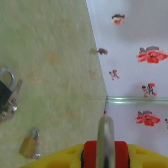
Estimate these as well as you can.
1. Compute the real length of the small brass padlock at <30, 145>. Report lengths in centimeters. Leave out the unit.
4.6
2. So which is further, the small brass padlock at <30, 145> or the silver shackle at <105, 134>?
small brass padlock
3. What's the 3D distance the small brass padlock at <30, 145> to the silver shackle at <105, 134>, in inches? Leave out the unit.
8.5
